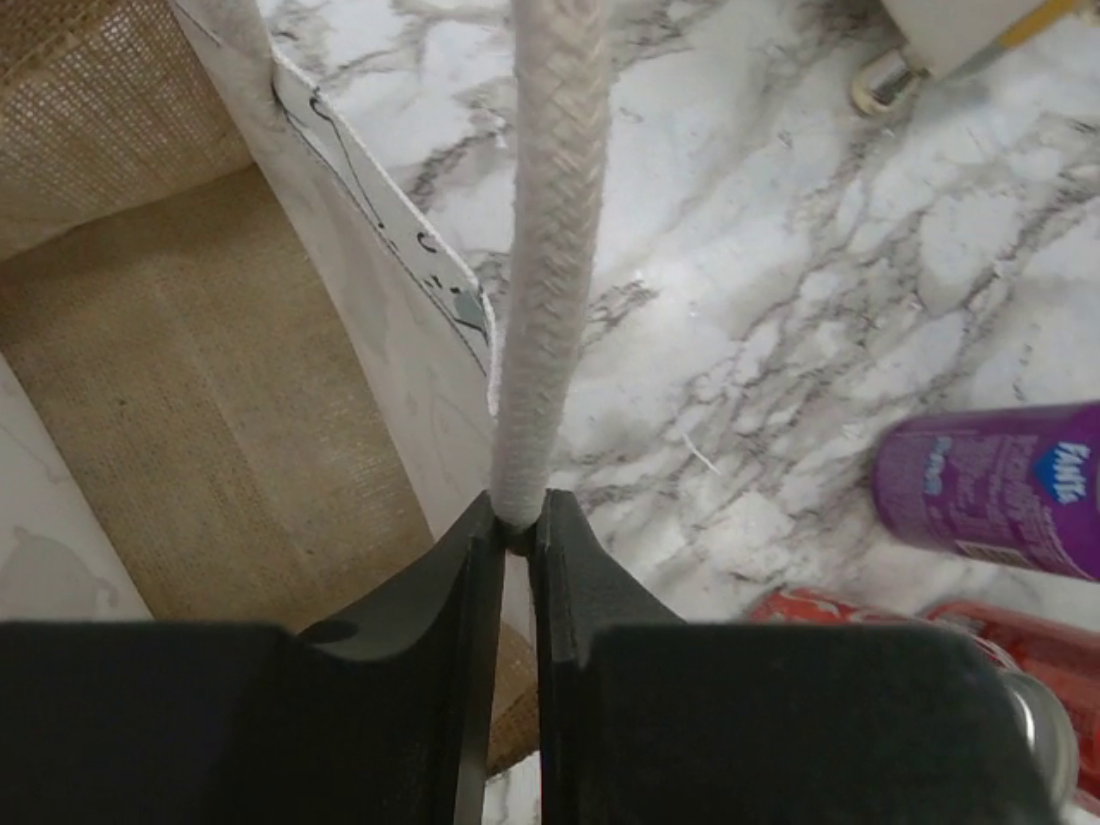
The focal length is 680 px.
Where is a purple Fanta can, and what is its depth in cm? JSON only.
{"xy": [994, 485], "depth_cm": 24.6}
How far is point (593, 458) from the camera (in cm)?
29.8
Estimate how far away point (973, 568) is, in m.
0.334
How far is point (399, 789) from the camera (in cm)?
6.4
